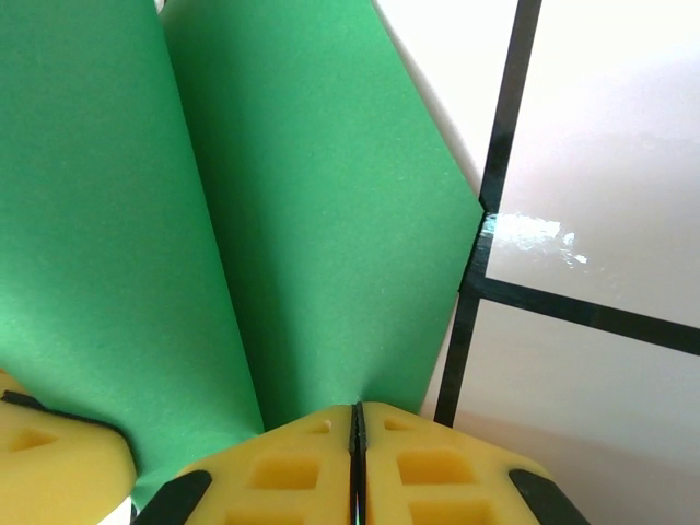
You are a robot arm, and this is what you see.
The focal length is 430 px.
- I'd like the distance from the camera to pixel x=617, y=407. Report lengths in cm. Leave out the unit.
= 7.0
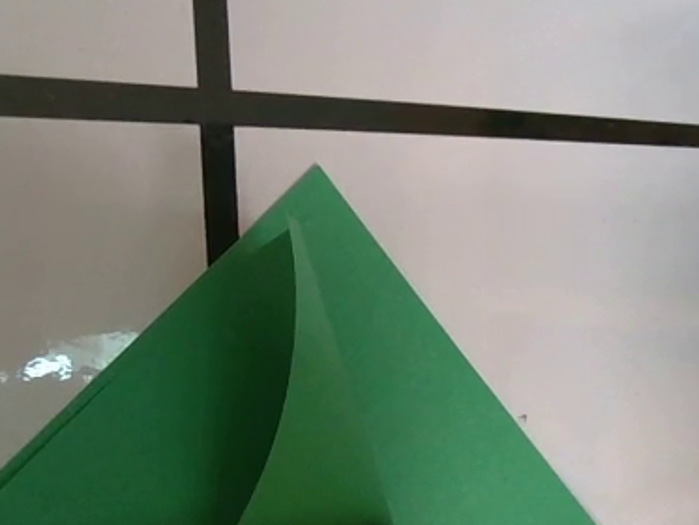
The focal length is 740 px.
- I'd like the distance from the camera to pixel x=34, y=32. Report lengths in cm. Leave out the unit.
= 7.4
